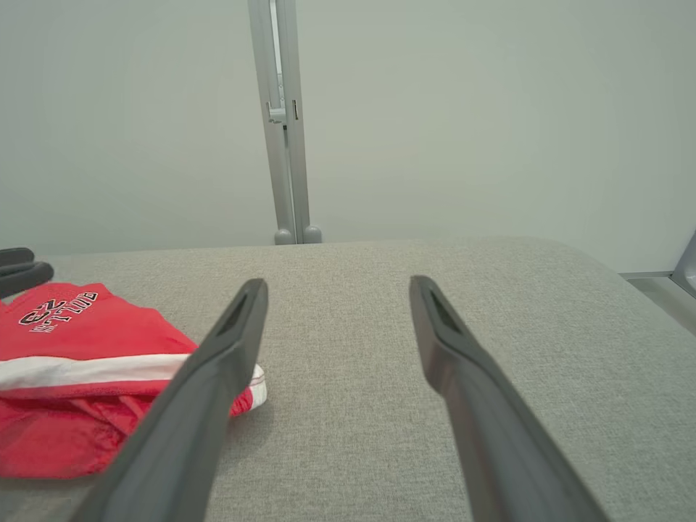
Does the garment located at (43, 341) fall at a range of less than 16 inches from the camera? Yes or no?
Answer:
yes
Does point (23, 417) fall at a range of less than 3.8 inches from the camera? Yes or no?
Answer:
no
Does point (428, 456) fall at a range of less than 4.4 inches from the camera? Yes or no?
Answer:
no
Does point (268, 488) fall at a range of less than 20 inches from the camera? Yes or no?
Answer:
yes
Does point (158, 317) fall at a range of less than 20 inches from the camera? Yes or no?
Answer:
yes
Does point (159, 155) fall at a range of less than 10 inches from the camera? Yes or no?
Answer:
no
